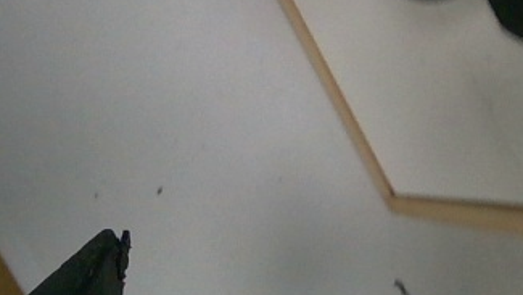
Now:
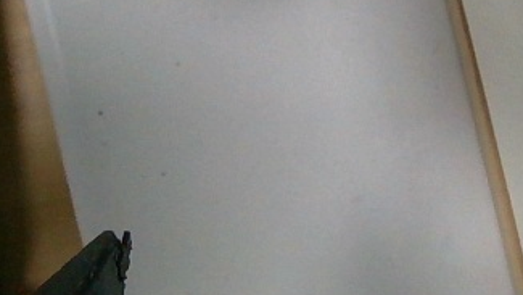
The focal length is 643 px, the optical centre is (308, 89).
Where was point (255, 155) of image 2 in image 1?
[74, 30]
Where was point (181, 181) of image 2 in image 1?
[11, 65]
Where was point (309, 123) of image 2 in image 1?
out of view
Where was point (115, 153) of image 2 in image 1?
out of view
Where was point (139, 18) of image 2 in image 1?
out of view
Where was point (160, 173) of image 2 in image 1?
out of view
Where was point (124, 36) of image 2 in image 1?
out of view
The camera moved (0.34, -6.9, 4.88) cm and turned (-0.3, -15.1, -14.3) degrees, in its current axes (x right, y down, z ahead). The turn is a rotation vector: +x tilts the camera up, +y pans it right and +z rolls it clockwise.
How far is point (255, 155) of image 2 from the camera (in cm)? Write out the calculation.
Same point in image 1: (74, 30)
Lens distortion: small
With the camera's turn undone = (74, 30) rotated by (0.3, 15.1, 14.3) degrees = (272, -3)
Parallax in y = -3 − 155 = -158 px
Pixels from centre = -3 − 89 = -92 px
Depth = (focal length × move down − pixels from centre × move ahead) / parallax = (643 × (-6.9) − (-92) × 4.88) / (-158) = (-4436.7 − (-448.96)) / (-158) = -3987.74 / (-158) = 25.2 cm
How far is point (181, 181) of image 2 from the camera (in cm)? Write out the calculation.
Same point in image 1: (11, 65)
Lens distortion: small
With the camera's turn undone = (11, 65) rotated by (0.3, 15.1, 14.3) degrees = (210, 17)
Parallax in y = 17 − 181 = -164 px
Pixels from centre = 17 − 89 = -72 px
Depth = (focal length × move down − pixels from centre × move ahead) / parallax = (643 × (-6.9) − (-72) × 4.88) / (-164) = (-4436.7 − (-351.36)) / (-164) = -4085.34 / (-164) = 24.9 cm
